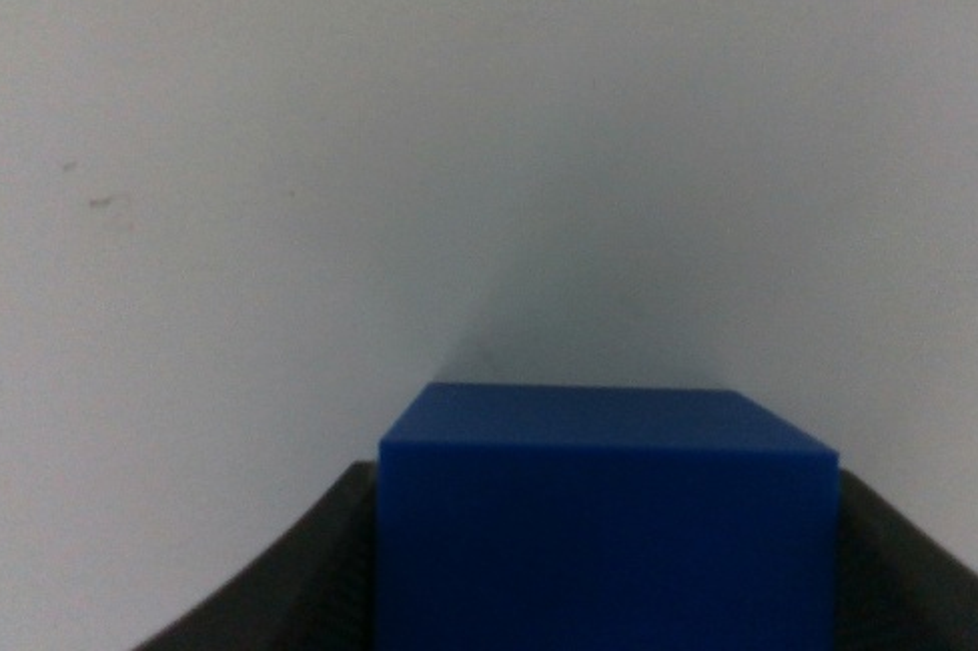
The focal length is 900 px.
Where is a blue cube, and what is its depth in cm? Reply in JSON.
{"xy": [606, 517], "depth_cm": 10.7}
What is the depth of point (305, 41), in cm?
15.1
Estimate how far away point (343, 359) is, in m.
0.150
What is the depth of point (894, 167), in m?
0.151
